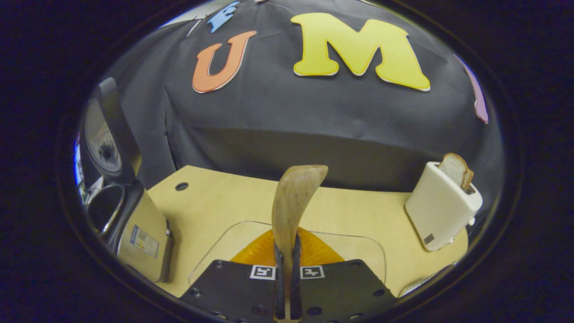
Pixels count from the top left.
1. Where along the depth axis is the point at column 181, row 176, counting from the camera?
It's 56.4 cm away.
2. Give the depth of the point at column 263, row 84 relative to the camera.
Maybe 36.5 cm.
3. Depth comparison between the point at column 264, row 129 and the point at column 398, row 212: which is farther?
The point at column 264, row 129, I'd say.
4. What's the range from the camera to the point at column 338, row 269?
6.4 cm, roughly.
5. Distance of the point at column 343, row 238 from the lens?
It's roughly 25.4 cm from the lens.
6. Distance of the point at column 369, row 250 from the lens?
21.1 cm, roughly.
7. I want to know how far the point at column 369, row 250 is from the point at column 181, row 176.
The distance is about 74.7 cm.
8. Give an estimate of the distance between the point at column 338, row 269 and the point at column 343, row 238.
22.5 cm
